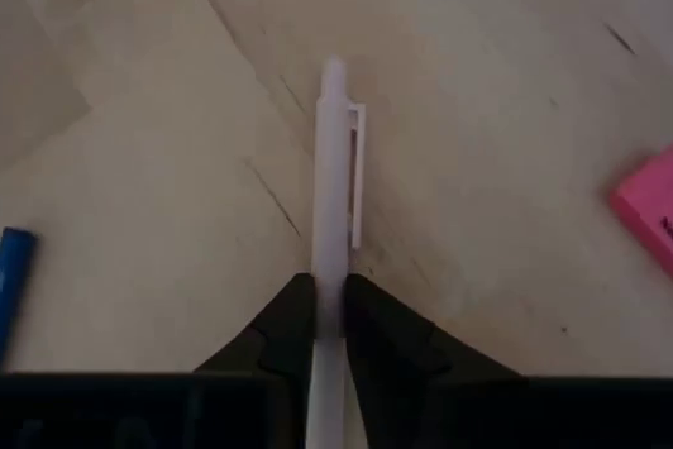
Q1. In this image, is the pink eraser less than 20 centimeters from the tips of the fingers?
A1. yes

